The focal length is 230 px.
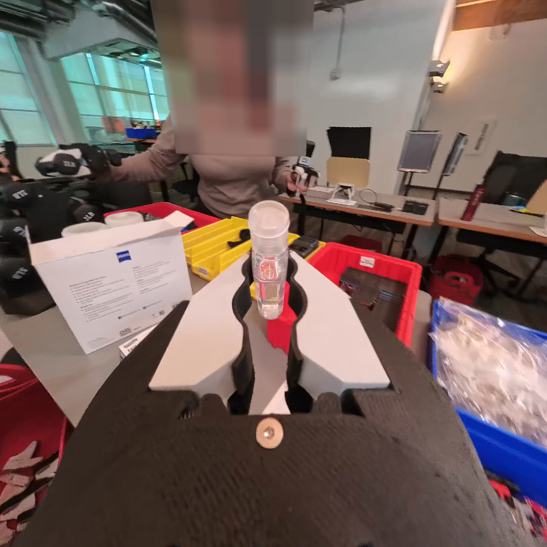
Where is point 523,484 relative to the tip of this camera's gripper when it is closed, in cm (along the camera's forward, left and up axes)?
(17.4, -35.9, -31.4)

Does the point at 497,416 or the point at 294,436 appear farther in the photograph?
the point at 497,416

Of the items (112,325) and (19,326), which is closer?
(112,325)

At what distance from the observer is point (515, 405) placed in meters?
0.363

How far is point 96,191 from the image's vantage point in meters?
2.265

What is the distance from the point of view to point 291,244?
71.9cm

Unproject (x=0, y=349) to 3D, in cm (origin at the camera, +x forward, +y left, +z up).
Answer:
(57.9, 68.8, -19.3)

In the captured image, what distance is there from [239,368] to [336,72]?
523.4 cm

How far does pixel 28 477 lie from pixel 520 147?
7.959m

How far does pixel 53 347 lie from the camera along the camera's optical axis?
1.610ft

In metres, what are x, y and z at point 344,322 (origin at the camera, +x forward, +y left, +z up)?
(0.084, -0.026, -0.018)

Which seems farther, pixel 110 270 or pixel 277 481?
pixel 110 270

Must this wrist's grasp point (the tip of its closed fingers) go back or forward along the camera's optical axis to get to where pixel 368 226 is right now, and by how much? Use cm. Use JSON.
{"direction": "forward", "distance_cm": 164.5}

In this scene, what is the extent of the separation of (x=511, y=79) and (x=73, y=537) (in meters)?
7.680

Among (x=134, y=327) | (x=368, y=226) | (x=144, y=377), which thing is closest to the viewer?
(x=144, y=377)

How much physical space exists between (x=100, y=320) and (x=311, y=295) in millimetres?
527

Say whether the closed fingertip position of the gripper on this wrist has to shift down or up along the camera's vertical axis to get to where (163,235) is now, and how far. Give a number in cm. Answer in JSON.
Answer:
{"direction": "up", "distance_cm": 6.8}

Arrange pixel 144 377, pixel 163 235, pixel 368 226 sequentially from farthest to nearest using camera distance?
pixel 368 226
pixel 163 235
pixel 144 377

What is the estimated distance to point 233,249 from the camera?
695 millimetres

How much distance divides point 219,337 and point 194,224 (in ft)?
3.329

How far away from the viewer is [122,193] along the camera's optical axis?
83.81 inches

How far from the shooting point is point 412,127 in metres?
3.736

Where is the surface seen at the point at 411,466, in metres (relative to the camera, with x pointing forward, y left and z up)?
(0.045, -0.027, -0.038)

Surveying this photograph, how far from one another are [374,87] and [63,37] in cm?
580.2

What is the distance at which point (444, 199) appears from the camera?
197.2cm

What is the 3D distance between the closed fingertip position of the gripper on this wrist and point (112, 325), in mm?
492

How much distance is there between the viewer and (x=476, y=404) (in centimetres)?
36.7
